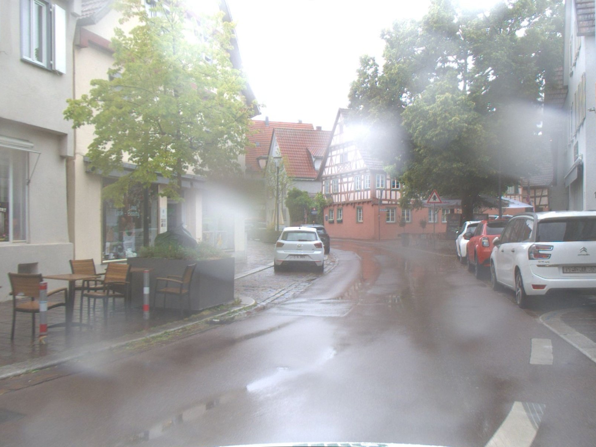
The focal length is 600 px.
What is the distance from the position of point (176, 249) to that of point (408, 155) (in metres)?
22.7

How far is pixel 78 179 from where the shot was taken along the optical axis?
48.0 ft

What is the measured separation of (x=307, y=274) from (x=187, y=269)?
28.1ft

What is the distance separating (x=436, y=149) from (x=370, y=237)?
79.0ft

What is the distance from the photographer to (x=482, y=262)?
15.7 meters

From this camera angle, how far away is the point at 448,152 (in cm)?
2478

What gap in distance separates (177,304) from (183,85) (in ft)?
12.9

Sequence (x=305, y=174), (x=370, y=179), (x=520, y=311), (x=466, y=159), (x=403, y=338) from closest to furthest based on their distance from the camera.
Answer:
(x=403, y=338), (x=520, y=311), (x=466, y=159), (x=370, y=179), (x=305, y=174)

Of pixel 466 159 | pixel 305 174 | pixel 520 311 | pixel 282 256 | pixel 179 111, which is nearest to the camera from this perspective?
pixel 520 311

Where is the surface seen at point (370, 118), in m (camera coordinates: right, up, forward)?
(3.44, 4.75, 28.40)

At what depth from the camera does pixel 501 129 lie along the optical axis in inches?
1001

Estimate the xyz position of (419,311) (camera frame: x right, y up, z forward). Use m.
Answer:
(2.10, -1.45, 10.38)

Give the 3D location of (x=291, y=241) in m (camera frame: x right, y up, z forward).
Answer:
(-0.23, -0.56, 20.04)

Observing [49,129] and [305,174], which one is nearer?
[49,129]

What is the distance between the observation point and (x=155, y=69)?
1032cm

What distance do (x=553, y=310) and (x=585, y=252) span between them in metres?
1.06

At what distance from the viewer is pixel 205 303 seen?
10.6m

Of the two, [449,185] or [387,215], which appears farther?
[387,215]

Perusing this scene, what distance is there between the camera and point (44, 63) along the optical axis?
1285 cm

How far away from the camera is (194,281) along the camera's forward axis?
10.6 meters

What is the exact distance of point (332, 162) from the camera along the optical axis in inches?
2145

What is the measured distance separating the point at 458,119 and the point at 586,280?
1423 cm
